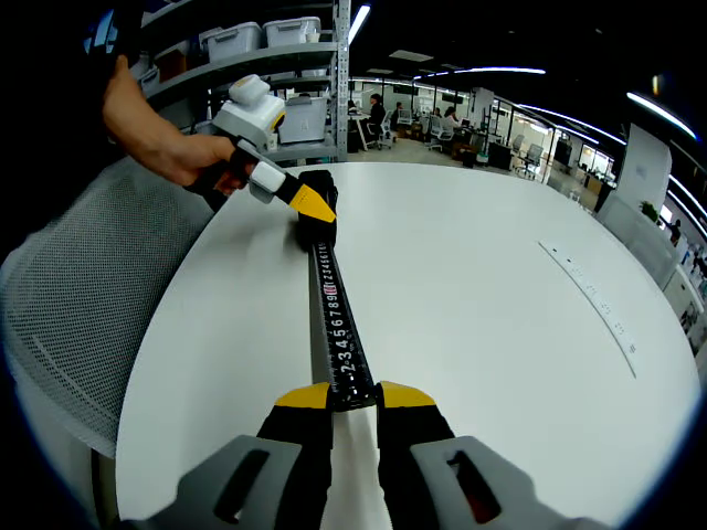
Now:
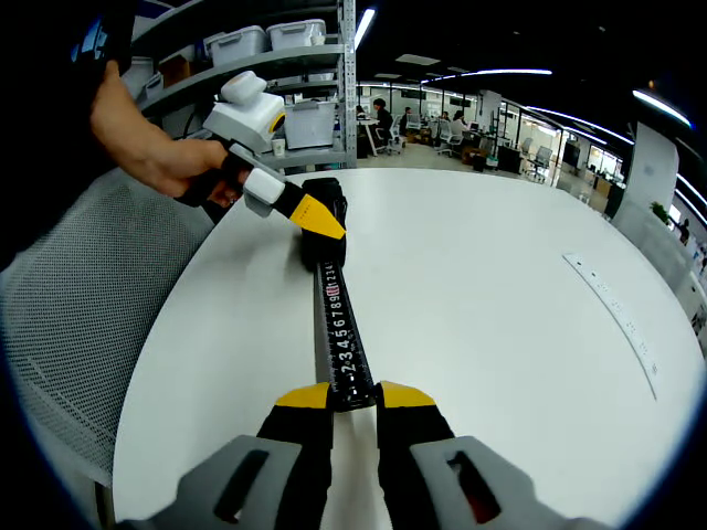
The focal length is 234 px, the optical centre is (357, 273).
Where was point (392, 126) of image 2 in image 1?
[383, 121]
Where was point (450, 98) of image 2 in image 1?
[442, 95]
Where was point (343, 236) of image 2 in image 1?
[334, 220]
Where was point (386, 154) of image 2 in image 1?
[376, 148]
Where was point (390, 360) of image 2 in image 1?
[374, 320]
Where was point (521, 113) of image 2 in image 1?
[514, 110]
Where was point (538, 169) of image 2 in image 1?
[529, 166]
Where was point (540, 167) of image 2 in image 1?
[531, 164]
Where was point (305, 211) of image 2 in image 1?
[302, 198]
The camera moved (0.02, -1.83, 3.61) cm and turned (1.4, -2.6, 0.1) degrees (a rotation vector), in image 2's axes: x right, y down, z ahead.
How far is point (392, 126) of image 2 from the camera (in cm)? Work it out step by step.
Match in image 1: (383, 121)
Lens distortion: too large to triangulate
Depth ≈ 373.3 cm
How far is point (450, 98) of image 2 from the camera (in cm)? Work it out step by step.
Match in image 1: (442, 95)
Lens distortion: too large to triangulate
Depth ≈ 456.5 cm
